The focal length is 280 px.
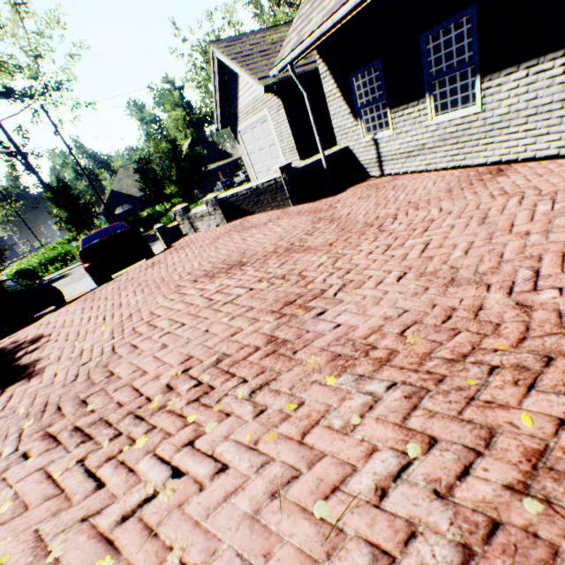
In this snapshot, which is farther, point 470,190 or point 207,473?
point 470,190

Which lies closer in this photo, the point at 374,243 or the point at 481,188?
the point at 374,243

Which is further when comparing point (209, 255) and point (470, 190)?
point (209, 255)

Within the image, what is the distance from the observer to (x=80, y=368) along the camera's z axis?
3.63 meters

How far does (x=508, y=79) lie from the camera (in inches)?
186

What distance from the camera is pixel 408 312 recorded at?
2650 millimetres

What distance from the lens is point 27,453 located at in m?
2.55

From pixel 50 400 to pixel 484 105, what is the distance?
26.4 feet

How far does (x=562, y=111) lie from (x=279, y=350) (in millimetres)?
5743

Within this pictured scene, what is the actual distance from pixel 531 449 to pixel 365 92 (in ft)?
27.5

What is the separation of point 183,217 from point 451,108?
296 inches

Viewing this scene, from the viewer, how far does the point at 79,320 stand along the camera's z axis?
546cm

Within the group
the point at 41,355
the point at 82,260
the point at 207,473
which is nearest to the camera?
the point at 207,473

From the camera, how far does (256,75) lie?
952 centimetres

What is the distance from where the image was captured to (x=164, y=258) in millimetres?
7605

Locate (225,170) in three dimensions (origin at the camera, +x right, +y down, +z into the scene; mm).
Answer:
(-8629, -16924, 42812)

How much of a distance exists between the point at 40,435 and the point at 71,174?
331 ft

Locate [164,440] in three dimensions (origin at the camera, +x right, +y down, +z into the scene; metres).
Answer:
(-0.92, 1.24, 2.21)

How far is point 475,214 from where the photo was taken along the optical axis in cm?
397

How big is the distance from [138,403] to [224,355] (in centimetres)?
90

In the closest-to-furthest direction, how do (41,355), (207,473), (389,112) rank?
(207,473) → (41,355) → (389,112)

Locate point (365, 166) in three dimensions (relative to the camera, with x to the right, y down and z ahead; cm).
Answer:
(242, -337, 820)

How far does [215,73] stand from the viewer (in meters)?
11.6
